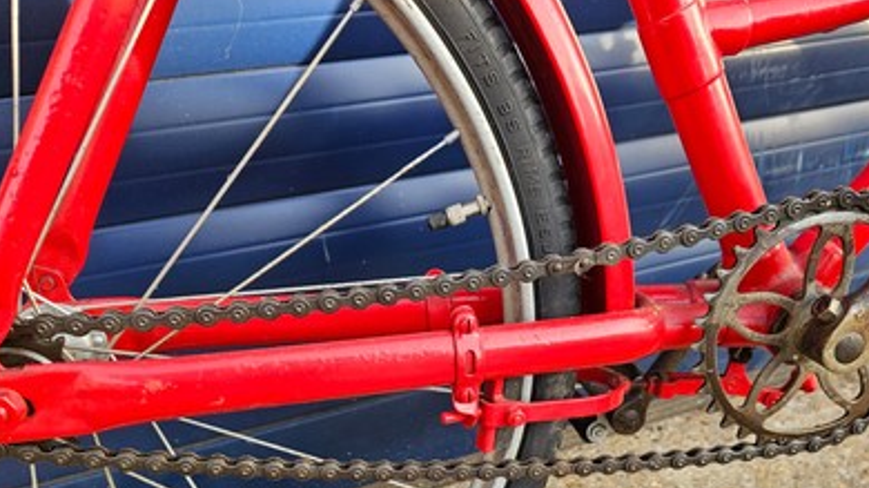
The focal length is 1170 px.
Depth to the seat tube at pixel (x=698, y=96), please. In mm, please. approx. 726 millimetres
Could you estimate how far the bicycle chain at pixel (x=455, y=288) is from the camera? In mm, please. approx. 707 millimetres
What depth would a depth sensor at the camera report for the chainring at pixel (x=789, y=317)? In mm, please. approx. 759 millimetres
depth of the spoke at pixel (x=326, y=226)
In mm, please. approx. 784 millimetres
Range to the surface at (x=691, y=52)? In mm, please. approx. 716 millimetres
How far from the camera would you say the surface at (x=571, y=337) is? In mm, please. approx. 721 millimetres
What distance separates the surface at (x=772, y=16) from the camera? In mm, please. approx. 763 millimetres
